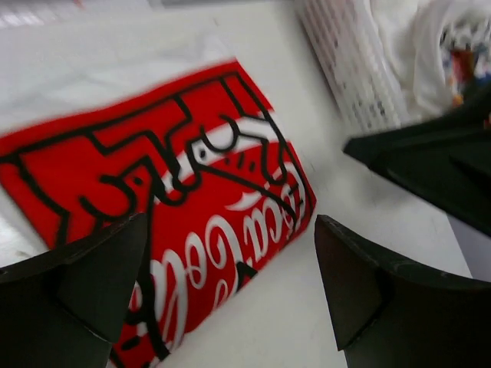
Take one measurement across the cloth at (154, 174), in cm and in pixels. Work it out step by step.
Real span ≈ 18.4 cm
Edge pixels: (111, 105), (230, 296)
Apparent span = √((230 - 111)² + (296 - 105)²) = 225 px
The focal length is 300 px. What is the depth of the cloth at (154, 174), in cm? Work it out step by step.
Depth = focal length · real span / apparent span = 300 · 18.4 / 225 = 24.5 cm
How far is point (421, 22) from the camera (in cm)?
34.2
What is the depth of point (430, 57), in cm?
34.6
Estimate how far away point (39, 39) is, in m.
0.248
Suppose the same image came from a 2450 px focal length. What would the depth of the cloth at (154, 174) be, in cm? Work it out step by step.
Depth = focal length · real span / apparent span = 2450 · 18.4 / 225 = 200.4 cm
